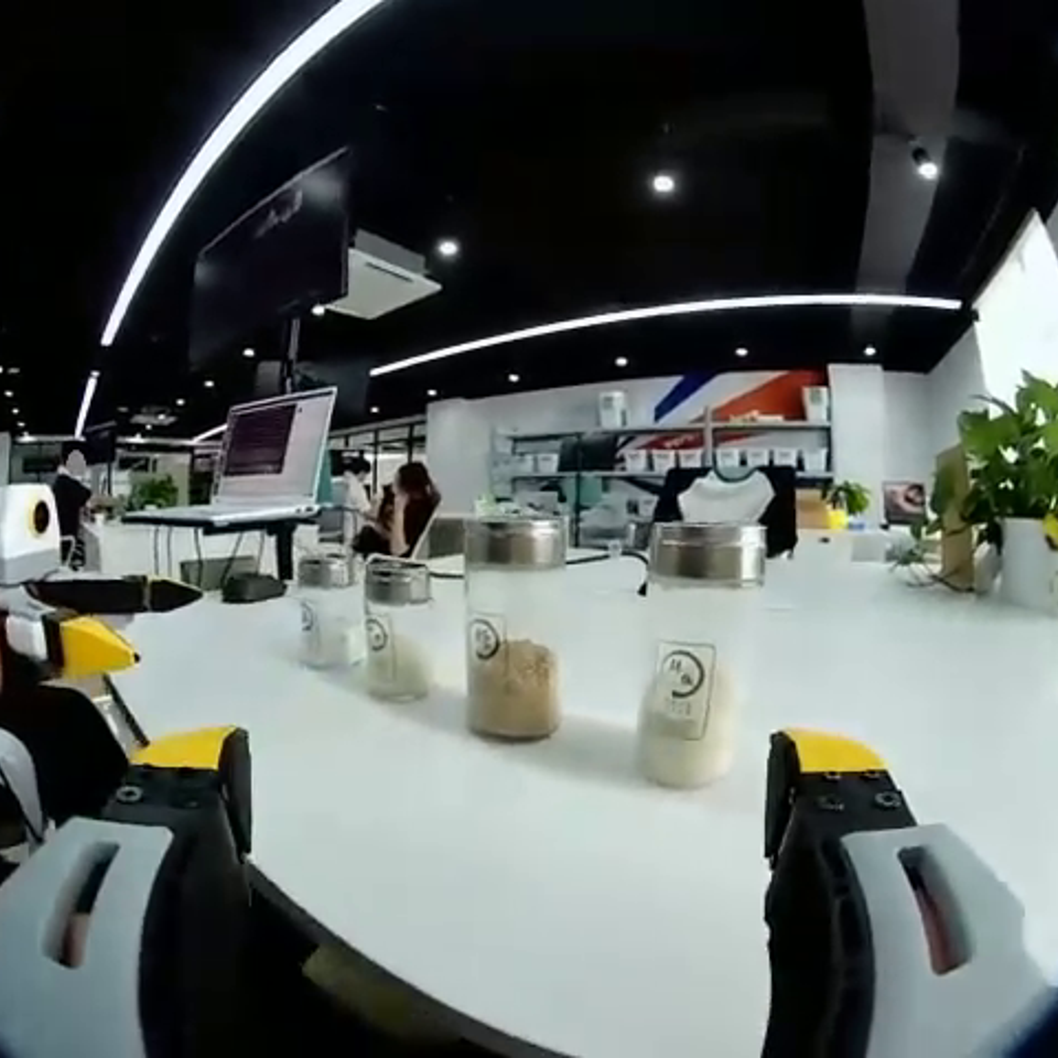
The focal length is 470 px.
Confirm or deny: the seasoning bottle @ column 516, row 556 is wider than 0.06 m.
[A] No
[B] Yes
[A] No

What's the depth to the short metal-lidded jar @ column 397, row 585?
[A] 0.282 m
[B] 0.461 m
[A] 0.282 m

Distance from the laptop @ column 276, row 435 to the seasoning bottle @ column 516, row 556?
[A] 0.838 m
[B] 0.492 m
[A] 0.838 m

